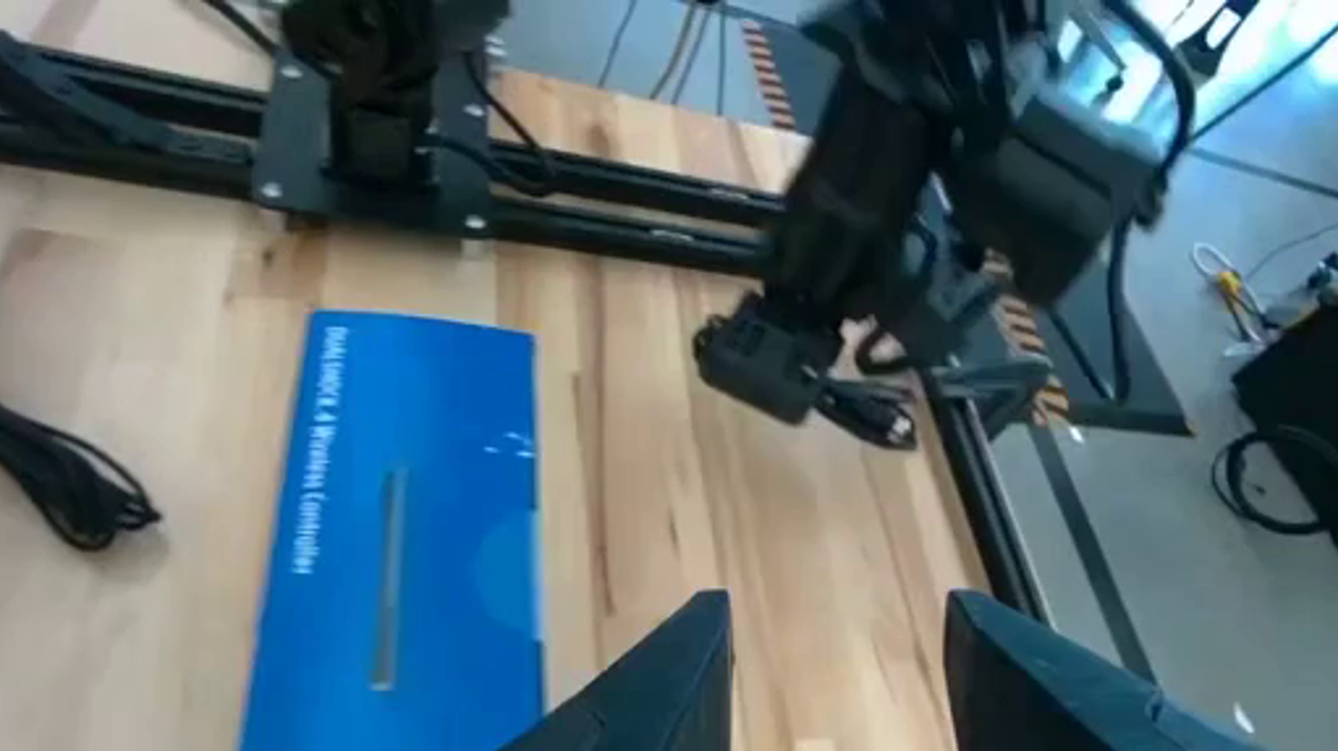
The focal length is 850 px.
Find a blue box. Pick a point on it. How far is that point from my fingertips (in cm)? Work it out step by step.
Where the fingertips would meet: pixel (855, 621), depth ~ 10.9 cm
Blue box: pixel (399, 642), depth ~ 20.1 cm
Forward = object depth - fingertip depth = 20.1 - 10.9 = 9.2 cm
Right of the fingertips ~ -9.9 cm
Down from the fingertips ~ 2.1 cm
Straight-line distance = sqrt(forward**2 + right**2 + down**2) = sqrt(9.2**2 + (-9.9)**2 + 2.1**2) = 13.7 cm
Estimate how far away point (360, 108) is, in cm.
44.8
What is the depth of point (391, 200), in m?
0.490
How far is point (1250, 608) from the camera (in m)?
1.964
